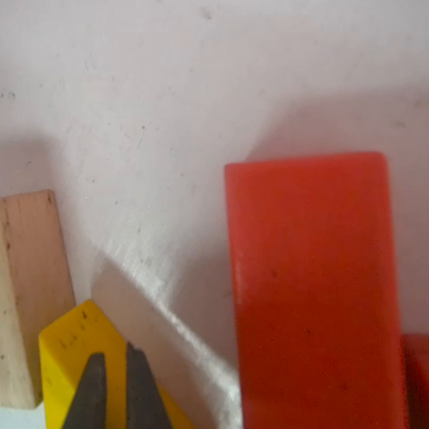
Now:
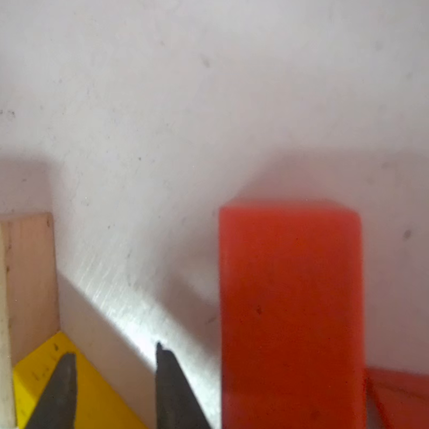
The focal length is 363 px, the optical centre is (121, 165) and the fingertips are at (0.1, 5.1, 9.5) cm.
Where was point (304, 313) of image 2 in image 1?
[326, 274]
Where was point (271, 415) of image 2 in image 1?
[295, 389]
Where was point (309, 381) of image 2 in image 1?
[337, 349]
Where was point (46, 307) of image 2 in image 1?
[56, 286]
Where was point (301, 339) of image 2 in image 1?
[325, 302]
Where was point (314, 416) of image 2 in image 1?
[344, 389]
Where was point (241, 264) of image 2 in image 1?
[251, 225]
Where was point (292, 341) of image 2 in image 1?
[315, 306]
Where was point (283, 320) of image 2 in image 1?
[303, 283]
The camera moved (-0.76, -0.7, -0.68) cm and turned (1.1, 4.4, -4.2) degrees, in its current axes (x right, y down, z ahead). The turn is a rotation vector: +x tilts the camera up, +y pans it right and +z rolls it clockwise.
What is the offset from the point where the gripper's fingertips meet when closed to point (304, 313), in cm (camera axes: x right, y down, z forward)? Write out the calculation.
Same point in image 1: (326, 274)
Lens distortion: small, but non-square pixels can throw off triangulation
Depth ≈ 8.5 cm
Right of the camera ≈ 4.3 cm
Down from the camera ≈ 3.2 cm
Offset = (right, down, depth) - fingertips = (4.3, 3.2, 8.5) - (0.1, 5.1, 9.5) = (4.2, -1.9, -1.0) cm
Between the fingers? no
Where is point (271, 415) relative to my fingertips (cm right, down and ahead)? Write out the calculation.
Same point in image 1: (295, 389)
Lens distortion: small
Without the rotation = (295, 389) rotated by (-1.1, -4.4, 4.2) degrees = (247, 402)
Parallax in x = 247 - 271 = -24 px
Pixels from centre = 247 - 121 = 126 px
Depth = (focal length · move right - pixels from centre · move ahead) / parallax = (363 · (-0.76) - 126 · (-0.68)) / (-24) = (-275.88 - (-85.68)) / (-24) = -190.2 / (-24) = 7.9 cm
Right of the camera ≈ 3.3 cm
Down from the camera ≈ 5.1 cm
Offset = (right, down, depth) - fingertips = (3.3, 5.1, 7.9) - (0.1, 5.1, 9.5) = (3.2, 0.0, -1.6) cm
Between the fingers? maybe
